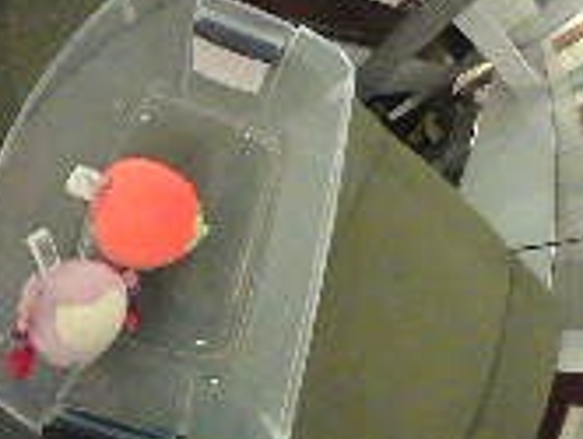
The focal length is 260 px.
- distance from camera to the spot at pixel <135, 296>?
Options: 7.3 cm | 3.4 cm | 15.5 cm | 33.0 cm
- 33.0 cm
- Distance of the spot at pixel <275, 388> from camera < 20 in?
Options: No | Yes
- Yes
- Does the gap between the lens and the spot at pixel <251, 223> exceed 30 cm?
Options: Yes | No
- Yes
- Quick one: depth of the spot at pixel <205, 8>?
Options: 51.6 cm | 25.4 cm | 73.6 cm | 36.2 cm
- 25.4 cm
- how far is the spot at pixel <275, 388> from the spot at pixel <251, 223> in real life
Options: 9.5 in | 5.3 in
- 9.5 in
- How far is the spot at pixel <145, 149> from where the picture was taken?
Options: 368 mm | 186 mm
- 368 mm
